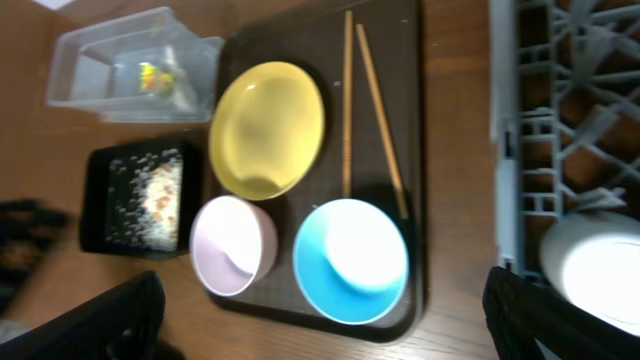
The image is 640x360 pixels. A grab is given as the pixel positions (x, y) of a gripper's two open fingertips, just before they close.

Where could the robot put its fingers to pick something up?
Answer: [[346, 269], [419, 309]]

